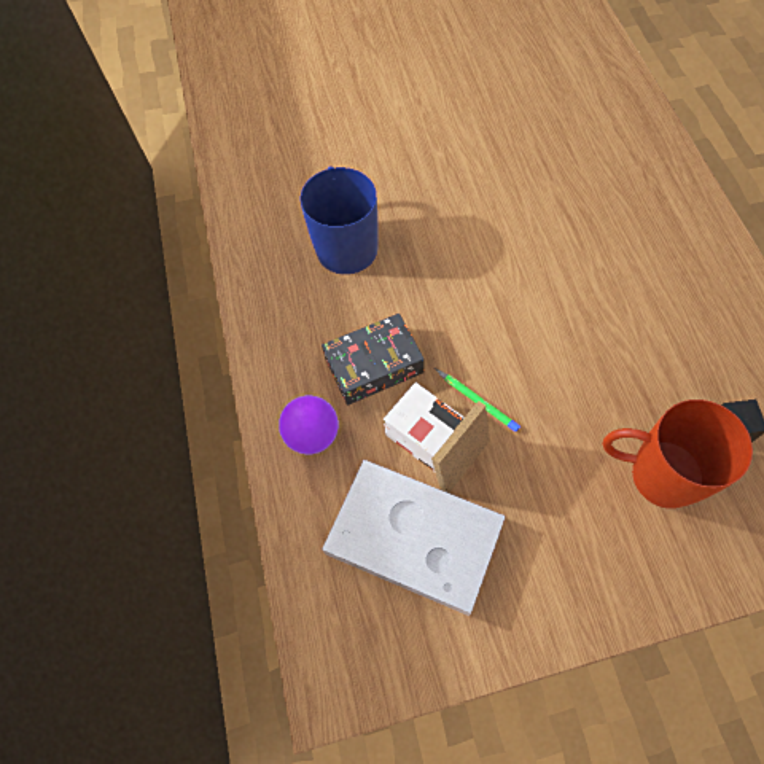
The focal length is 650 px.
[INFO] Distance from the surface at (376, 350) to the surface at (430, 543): 0.234 meters
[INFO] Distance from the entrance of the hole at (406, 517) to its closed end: 0.006 meters
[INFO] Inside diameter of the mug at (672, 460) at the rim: 0.091 meters
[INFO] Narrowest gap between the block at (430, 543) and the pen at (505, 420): 0.106 meters
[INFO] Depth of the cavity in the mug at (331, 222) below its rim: 0.101 meters
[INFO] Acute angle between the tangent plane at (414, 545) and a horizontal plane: 0 degrees
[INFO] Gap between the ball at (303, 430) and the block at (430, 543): 0.042 meters
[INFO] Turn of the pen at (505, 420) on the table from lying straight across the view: 41 degrees
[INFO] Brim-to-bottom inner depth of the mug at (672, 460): 0.106 meters
